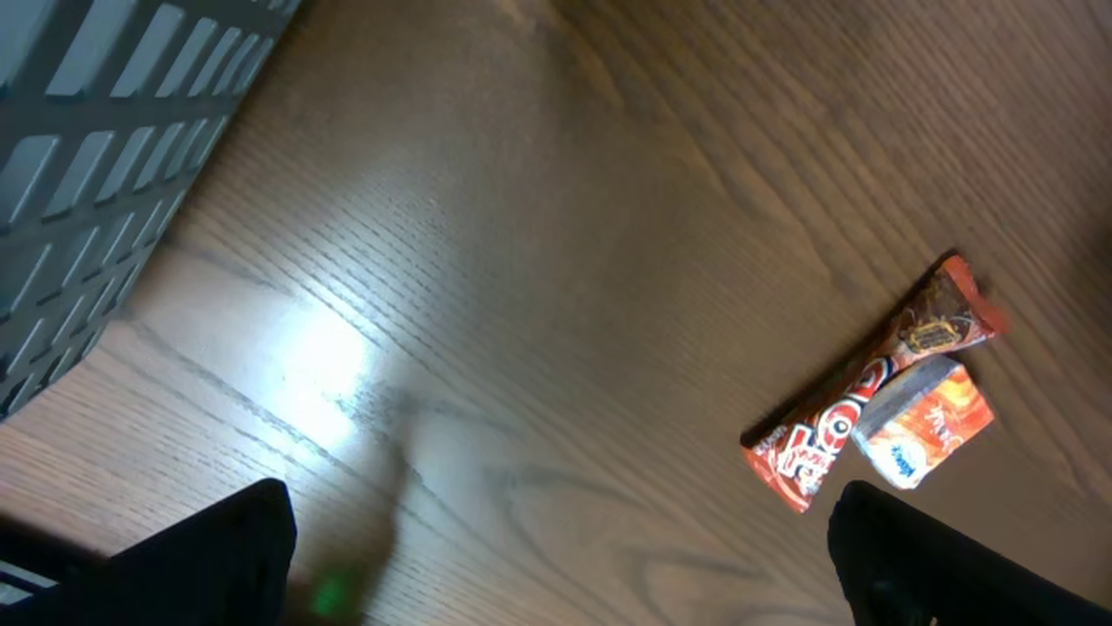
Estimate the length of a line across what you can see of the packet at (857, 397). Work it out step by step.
Physical span ≈ 16.7 cm
Edge pixels: (765, 480), (977, 292)
Span in pixels = √((977 - 765)² + (480 - 292)²) = 283 px
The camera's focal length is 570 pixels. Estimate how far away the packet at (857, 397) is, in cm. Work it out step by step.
Depth = focal length · physical span / span in pixels = 570 · 16.7 / 283 = 33.6 cm
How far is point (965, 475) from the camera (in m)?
0.397
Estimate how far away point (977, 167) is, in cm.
32.8
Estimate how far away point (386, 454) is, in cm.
33.3
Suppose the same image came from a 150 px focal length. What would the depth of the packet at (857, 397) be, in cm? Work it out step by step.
Depth = focal length · physical span / span in pixels = 150 · 16.7 / 283 = 8.9 cm
